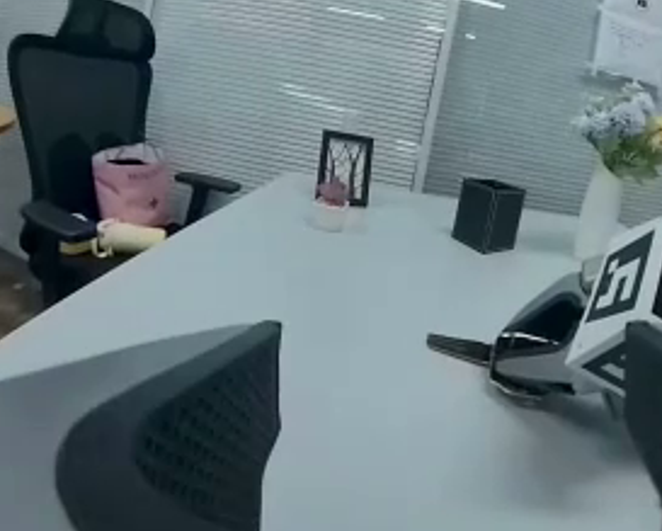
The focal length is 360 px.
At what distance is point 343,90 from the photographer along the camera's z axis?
1.10 metres

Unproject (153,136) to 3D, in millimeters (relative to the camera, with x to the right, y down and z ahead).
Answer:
(-667, -427, 1309)

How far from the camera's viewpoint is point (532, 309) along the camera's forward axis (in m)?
0.29

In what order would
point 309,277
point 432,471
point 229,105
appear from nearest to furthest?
point 432,471 → point 309,277 → point 229,105

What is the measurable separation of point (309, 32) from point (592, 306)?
1182mm

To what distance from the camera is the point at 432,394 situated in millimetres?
302

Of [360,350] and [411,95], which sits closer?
[360,350]

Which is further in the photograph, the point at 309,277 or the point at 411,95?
the point at 411,95

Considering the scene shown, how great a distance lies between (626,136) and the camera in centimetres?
44.2

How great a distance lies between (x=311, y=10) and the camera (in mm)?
1019

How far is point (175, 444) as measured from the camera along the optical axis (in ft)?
0.22

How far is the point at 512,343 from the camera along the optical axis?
0.29 m

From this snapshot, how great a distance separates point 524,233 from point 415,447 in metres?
0.62

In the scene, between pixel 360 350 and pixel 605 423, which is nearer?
pixel 605 423

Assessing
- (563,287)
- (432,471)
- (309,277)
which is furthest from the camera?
(309,277)

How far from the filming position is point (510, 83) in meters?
0.98

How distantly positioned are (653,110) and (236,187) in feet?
3.92

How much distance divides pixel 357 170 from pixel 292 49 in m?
0.61

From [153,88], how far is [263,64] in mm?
437

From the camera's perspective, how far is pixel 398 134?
43.87 inches

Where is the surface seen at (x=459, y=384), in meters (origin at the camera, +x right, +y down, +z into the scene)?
(0.105, 0.107, 0.312)

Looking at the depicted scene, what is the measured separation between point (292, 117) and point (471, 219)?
0.79 metres

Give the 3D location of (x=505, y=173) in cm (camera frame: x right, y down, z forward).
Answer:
(57.4, -29.2, 109.8)
